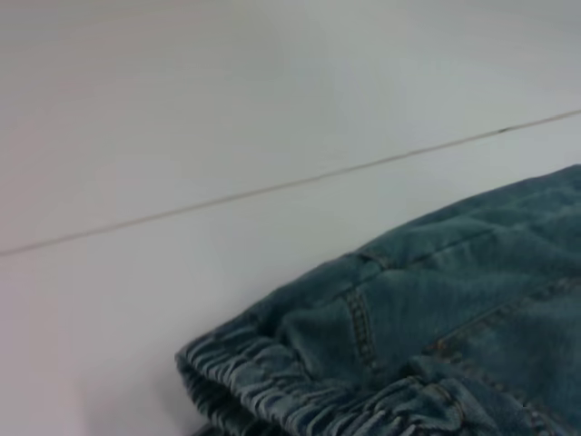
Give me the range from the camera to the waist @ column 271, row 381.
About 10.1 inches.

How far off is the spot at column 284, row 274 from whoever took this picture?
About 14.0 inches.

distance the spot at column 188, row 327 and the waist @ column 271, row 381
About 3.1 inches.

Which of the spot at column 208, row 413 and the spot at column 188, row 327 is at the front, depth-wise?
The spot at column 208, row 413.

